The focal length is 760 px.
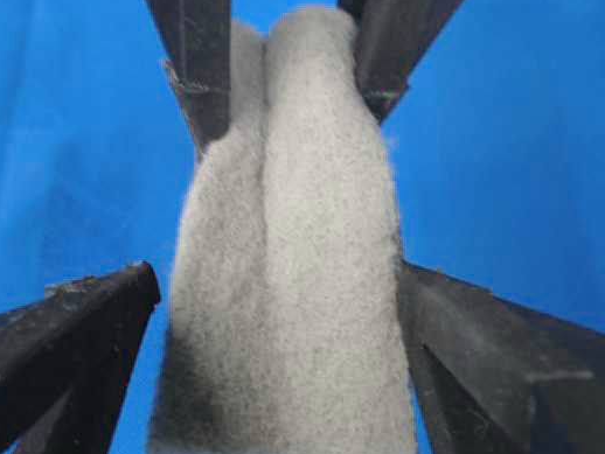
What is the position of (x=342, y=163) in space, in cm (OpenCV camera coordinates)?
(0.9, -1.4, 16.6)

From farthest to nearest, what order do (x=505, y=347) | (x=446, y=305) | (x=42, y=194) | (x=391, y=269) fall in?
(x=42, y=194) → (x=391, y=269) → (x=446, y=305) → (x=505, y=347)

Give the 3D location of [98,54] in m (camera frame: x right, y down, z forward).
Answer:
(-0.096, -0.081, 0.358)

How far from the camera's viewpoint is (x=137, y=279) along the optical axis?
15.0 centimetres

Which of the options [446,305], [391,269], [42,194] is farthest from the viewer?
[42,194]

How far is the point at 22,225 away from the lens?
0.313m

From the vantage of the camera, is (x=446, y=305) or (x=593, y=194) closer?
(x=446, y=305)

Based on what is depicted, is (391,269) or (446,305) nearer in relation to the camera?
(446,305)

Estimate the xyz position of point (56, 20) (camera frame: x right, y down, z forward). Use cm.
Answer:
(-11.8, -10.0, 36.5)

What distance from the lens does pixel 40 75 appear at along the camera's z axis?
0.349 metres

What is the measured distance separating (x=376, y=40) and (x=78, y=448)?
0.106 meters

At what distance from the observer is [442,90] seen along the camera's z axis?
0.363 metres

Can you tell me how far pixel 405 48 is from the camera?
171 millimetres

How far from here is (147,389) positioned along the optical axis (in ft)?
0.939

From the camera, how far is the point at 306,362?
154 mm

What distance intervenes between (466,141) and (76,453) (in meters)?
0.263

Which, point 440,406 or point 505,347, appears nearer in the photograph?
point 505,347

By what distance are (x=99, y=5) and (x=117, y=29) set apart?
0.059ft

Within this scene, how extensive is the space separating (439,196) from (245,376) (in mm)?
205

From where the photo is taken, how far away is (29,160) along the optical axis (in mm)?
328

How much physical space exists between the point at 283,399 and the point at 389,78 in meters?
0.079

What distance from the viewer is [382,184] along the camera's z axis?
16.4 centimetres

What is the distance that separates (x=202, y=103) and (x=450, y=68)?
0.742 ft
